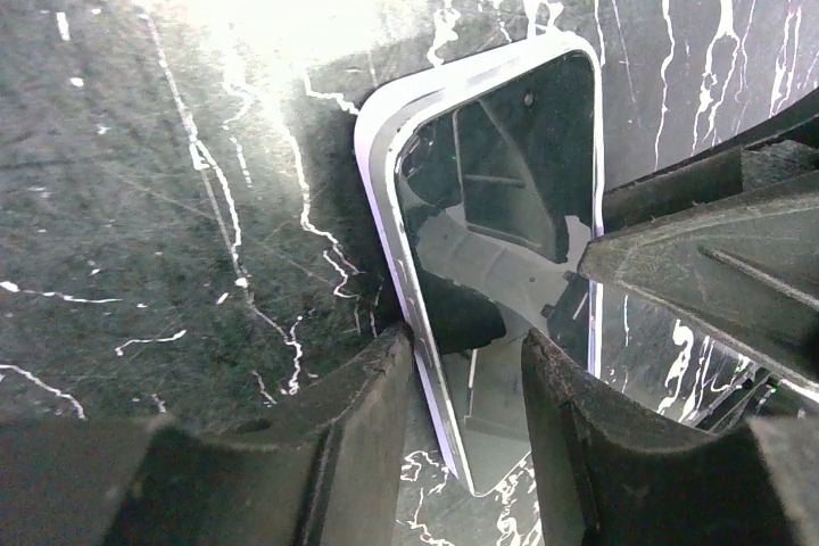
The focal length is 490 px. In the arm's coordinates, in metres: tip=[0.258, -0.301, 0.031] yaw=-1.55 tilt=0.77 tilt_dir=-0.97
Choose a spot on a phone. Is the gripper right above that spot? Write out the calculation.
Phone: at (480, 131)
Spot straight below the gripper: (465, 336)
Offset right in the picture ≈ -0.004 m
Offset up in the picture ≈ 0.063 m
Picture right, in the arm's axes = (cos(yaw), sin(yaw)) = (cos(-1.55), sin(-1.55)) = (0.021, -1.000)
Picture up, in the arm's axes = (-sin(yaw), cos(yaw)) = (1.000, 0.021)
Move = offset right × picture right + offset up × picture up = -0.004 × (0.021, -1.000) + 0.063 × (1.000, 0.021) = (0.063, 0.005) m
Target = tip + move = (0.258, -0.301) + (0.063, 0.005) = (0.321, -0.296) m
Length of the move = √(0.063² + 0.005²) = 0.063 m
Lined up (within 0.02 m)? 0.063 ≥ 0.02, so no
